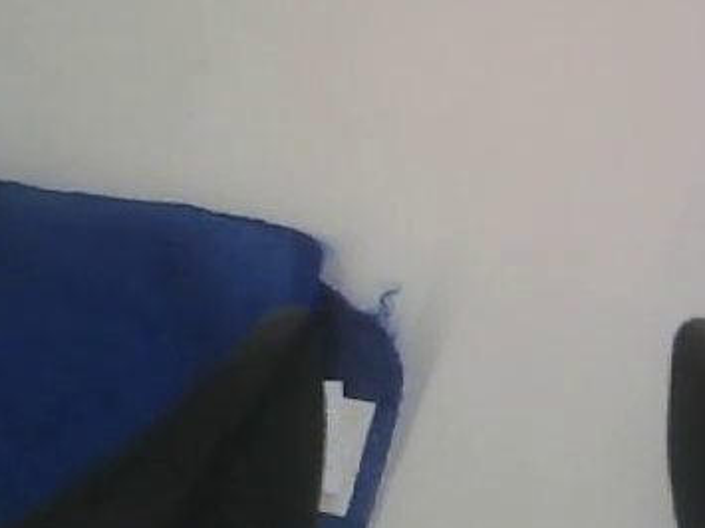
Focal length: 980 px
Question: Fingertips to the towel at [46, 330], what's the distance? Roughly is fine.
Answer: The towel at [46, 330] lies roughly 15cm from the fingertips.

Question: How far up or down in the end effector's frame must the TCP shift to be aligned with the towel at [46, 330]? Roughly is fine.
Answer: For the arm to point straight at the towel at [46, 330], its up/down shift in the gripper frame is 5cm down.

